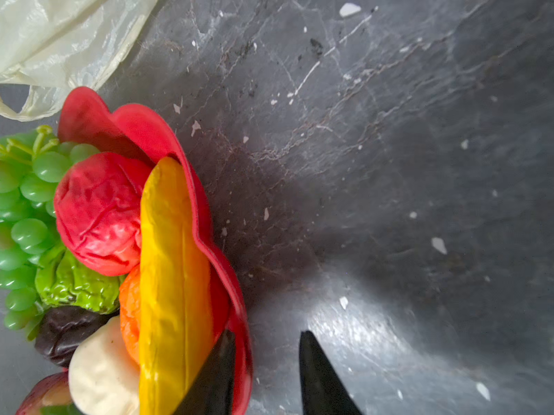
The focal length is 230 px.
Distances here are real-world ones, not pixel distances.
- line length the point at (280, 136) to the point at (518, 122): 96 mm
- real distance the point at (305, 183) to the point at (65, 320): 202 mm
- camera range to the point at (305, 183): 127 mm
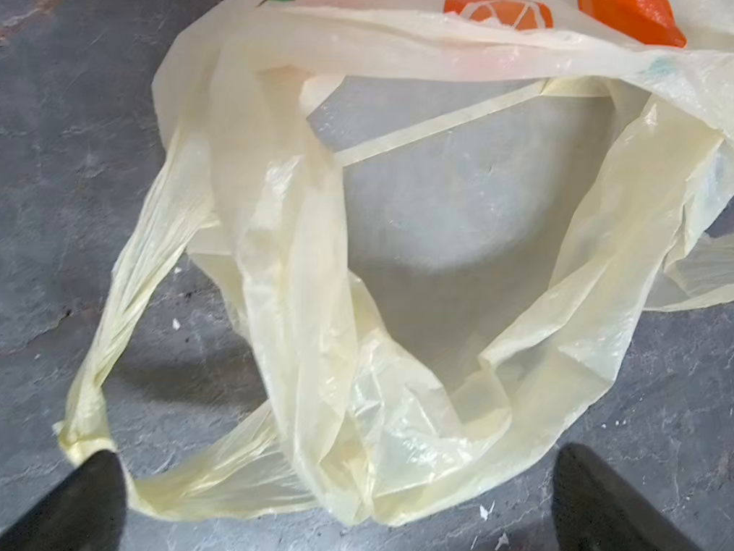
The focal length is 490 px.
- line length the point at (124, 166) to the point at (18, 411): 108 mm
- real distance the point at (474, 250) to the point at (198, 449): 188 mm
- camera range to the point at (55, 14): 194 mm
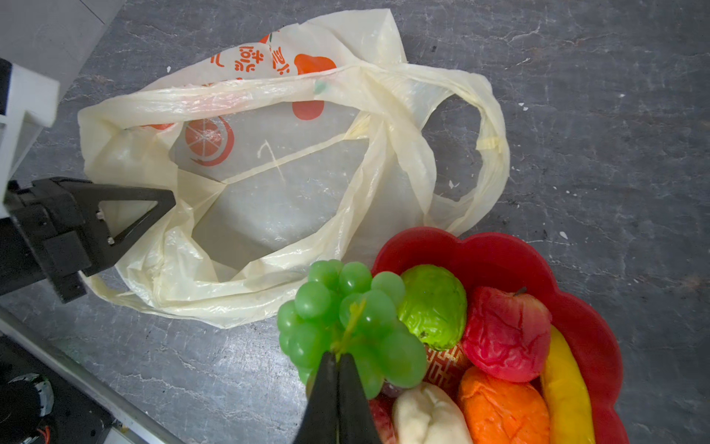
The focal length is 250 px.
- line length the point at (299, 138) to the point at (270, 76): 79 mm
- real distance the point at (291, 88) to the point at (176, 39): 308 mm
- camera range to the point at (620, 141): 283 mm
